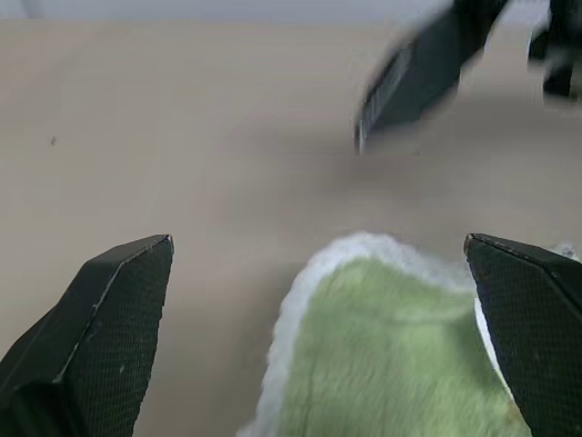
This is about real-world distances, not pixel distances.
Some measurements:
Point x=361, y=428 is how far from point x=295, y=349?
approximately 39 mm

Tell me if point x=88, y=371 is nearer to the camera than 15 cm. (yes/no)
yes

